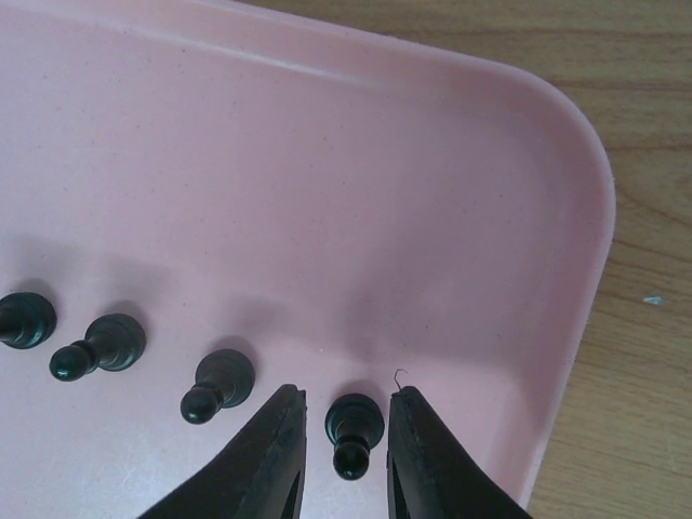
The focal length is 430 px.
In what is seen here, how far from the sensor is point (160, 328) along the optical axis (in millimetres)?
117

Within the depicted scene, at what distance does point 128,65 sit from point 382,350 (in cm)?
10.1

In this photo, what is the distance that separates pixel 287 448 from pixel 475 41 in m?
0.104

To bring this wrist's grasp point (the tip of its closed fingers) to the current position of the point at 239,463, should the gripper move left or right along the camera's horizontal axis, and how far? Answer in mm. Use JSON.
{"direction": "left", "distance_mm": 16}

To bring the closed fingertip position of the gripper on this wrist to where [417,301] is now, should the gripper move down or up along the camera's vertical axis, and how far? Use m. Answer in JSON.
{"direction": "up", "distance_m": 0.023}

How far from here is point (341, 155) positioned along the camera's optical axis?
11.0 centimetres

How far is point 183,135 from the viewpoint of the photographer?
0.112 meters

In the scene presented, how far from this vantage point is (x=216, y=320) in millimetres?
115

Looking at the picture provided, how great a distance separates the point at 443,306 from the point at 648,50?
82 millimetres

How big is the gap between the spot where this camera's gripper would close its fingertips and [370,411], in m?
0.015

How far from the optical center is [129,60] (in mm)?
111

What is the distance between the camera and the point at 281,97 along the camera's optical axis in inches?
4.31

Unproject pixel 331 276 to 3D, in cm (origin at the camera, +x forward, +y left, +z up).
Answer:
(11.2, 0.4, -0.5)

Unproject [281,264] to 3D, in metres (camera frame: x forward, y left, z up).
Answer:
(0.113, 0.017, -0.002)

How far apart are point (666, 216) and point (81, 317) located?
15.9cm

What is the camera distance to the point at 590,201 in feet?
0.332

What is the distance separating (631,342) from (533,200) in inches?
1.83

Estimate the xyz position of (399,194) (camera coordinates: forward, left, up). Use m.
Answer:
(0.110, -0.014, 0.017)

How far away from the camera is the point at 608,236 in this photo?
0.097 metres

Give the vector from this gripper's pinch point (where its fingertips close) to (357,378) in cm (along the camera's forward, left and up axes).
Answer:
(1.9, -0.2, 0.1)

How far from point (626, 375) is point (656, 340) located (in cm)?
1.2

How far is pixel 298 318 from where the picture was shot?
0.114 m
